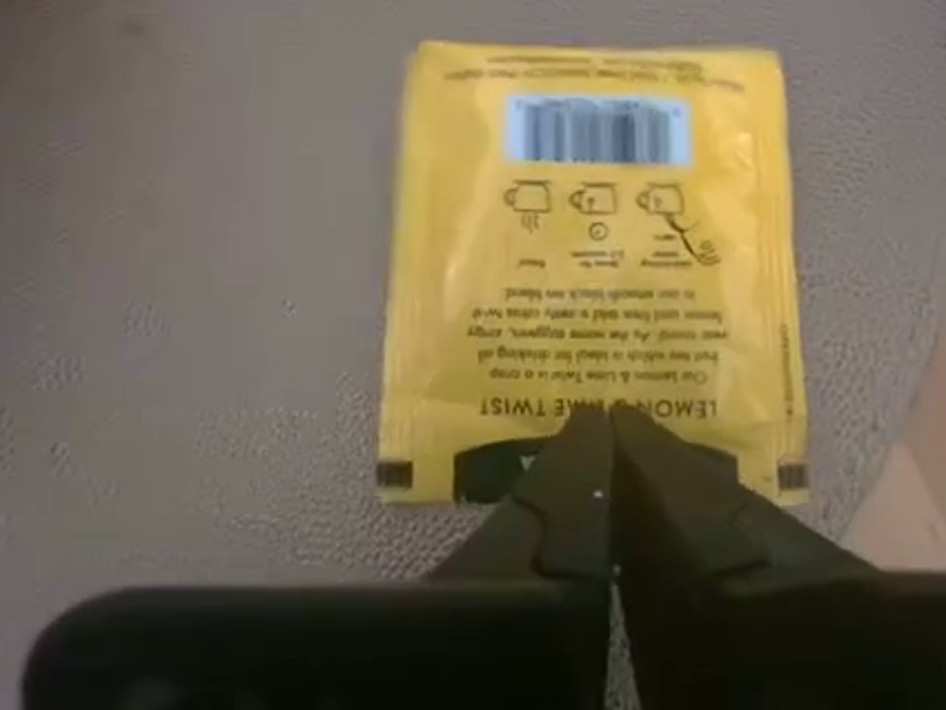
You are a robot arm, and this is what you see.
forward distance from the jaw tips along the tool axis to the yellow sachet located at column 597, row 274 (centimetres): 1
TCP correction for the yellow sachet located at column 597, row 274 (centimetres): left 0, then up 2
